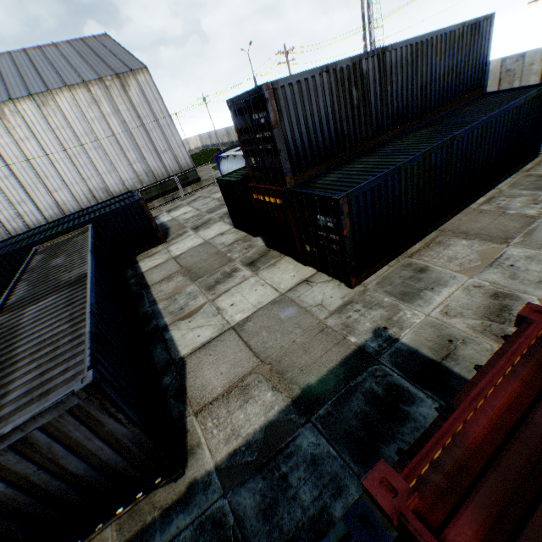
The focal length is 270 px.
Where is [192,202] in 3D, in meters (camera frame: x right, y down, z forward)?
(-7.05, -6.14, 24.39)

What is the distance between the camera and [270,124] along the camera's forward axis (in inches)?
326

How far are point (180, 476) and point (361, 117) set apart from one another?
11.7 meters

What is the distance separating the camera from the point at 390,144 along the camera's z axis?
34.3 ft

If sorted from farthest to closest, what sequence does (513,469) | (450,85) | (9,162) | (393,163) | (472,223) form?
(9,162) → (450,85) → (472,223) → (393,163) → (513,469)

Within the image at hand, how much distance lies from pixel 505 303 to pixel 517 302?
0.23m

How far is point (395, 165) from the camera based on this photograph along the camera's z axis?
8.31m

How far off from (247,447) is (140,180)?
27936 mm

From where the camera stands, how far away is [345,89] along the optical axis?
906 centimetres

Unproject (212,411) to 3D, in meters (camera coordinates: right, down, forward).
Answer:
(-1.36, 3.29, 6.36)

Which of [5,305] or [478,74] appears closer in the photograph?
[5,305]

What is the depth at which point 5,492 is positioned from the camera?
3717 millimetres

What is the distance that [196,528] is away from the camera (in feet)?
15.1

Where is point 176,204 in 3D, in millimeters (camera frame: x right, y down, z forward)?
(-8945, -6298, 25672)

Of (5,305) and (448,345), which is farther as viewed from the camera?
(5,305)

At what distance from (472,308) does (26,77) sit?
124 feet

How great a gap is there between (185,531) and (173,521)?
33 centimetres

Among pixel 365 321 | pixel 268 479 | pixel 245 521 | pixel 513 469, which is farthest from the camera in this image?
pixel 365 321

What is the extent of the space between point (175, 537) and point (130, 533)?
3.00 ft

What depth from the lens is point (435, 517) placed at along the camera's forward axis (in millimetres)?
1885

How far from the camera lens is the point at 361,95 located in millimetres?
9461

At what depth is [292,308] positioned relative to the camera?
8.59 meters
